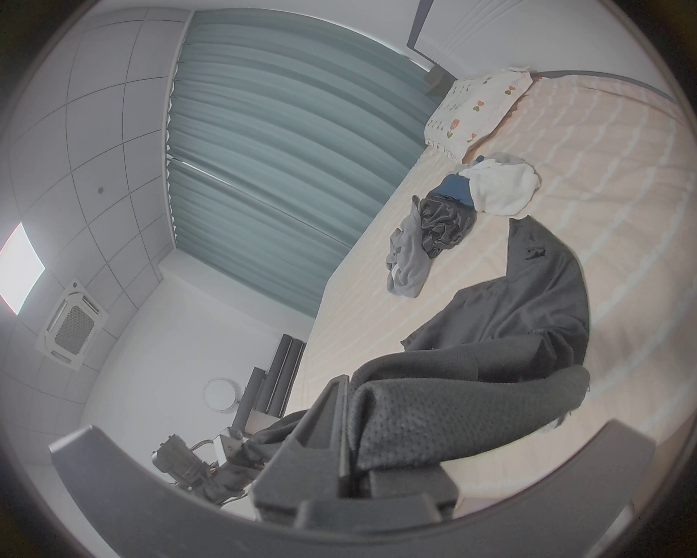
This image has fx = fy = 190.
<question>Report the point-to-point distance between pixel (x=277, y=163) and pixel (x=237, y=320).
A. 5.15 m
B. 2.42 m
C. 10.99 m</question>
<answer>B.</answer>
<question>Is pixel (x=279, y=379) nearer to the camera than pixel (x=347, y=348), or the other way round?
A. pixel (x=279, y=379)
B. pixel (x=347, y=348)</question>
<answer>B.</answer>
<question>Of pixel (x=374, y=152) and pixel (x=358, y=209), which one is farther from the camera?
A. pixel (x=358, y=209)
B. pixel (x=374, y=152)</question>
<answer>A.</answer>
<question>Hey, which is nearer the camera, pixel (x=329, y=314) or pixel (x=277, y=163)?
A. pixel (x=329, y=314)
B. pixel (x=277, y=163)</question>
<answer>A.</answer>
<question>Distance of pixel (x=237, y=320) from the lens?
A. 2.74 m
B. 1.58 m</question>
<answer>A.</answer>
<question>dist pixel (x=347, y=348) to pixel (x=279, y=379)?
A. 2.21 m
B. 1.37 m</question>
<answer>A.</answer>
